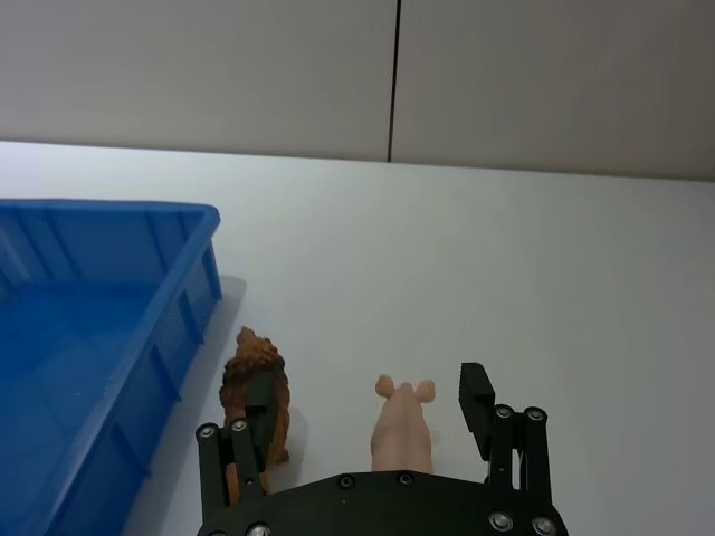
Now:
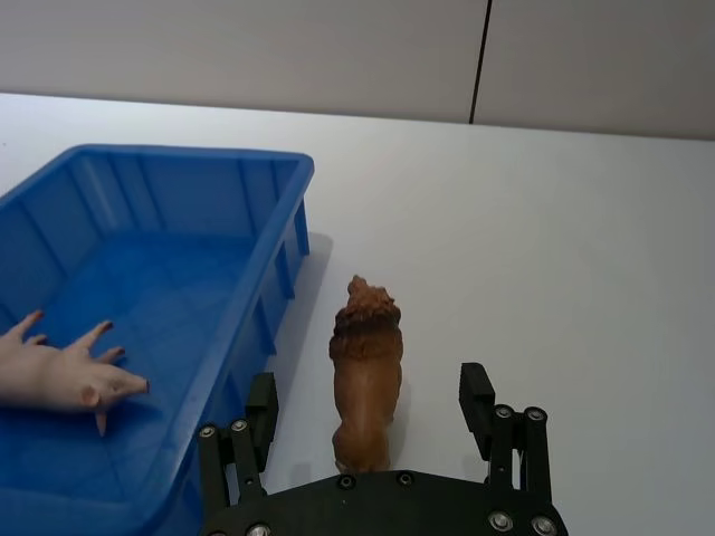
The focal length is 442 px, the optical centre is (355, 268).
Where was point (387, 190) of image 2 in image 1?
[303, 230]
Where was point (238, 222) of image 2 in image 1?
[152, 270]
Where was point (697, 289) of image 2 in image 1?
[573, 314]
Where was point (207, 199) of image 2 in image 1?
[119, 249]
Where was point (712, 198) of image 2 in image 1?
[593, 228]
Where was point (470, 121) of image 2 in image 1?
[388, 158]
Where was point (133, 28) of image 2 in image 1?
[52, 74]
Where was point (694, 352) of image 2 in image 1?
[565, 373]
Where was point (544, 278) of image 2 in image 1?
[441, 311]
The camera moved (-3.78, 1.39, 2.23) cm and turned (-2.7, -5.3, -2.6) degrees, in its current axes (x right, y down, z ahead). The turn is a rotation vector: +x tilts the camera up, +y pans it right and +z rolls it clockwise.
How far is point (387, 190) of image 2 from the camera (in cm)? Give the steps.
Same point in image 1: (303, 230)
Lens distortion: small
Without the rotation = (303, 230) rotated by (2.7, 5.3, 2.6) degrees = (346, 208)
Disparity in x = 346 - 387 = -41 px
Pixels from centre = 346 - 355 = -9 px
Depth = (focal length * move right - pixels from centre * move ahead) / disparity = (442 * (-3.78) - (-9) * 2.23) / (-41) = (-1670.76 - (-20.07)) / (-41) = -1650.69 / (-41) = 40.3 cm
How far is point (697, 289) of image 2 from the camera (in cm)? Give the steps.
Same point in image 1: (573, 314)
Lens distortion: small
Without the rotation = (573, 314) rotated by (2.7, 5.3, 2.6) degrees = (623, 306)
Disparity in x = 623 - 697 = -74 px
Pixels from centre = 623 - 355 = 268 px
Depth = (focal length * move right - pixels from centre * move ahead) / disparity = (442 * (-3.78) - 268 * 2.23) / (-74) = (-1670.76 - 597.64) / (-74) = -2268.4 / (-74) = 30.7 cm
